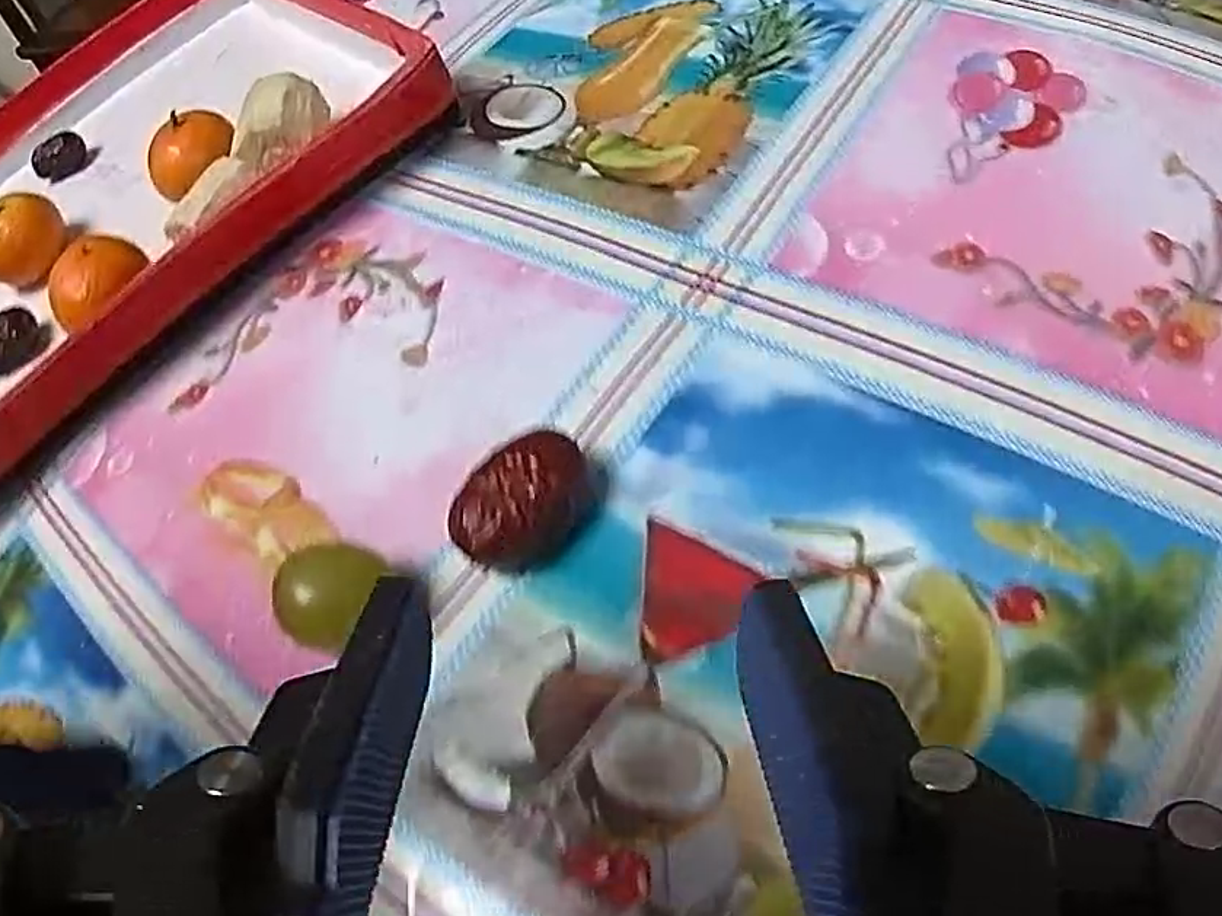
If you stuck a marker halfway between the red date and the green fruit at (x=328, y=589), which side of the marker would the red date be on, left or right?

right

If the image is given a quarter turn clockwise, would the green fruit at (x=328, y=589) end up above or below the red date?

above

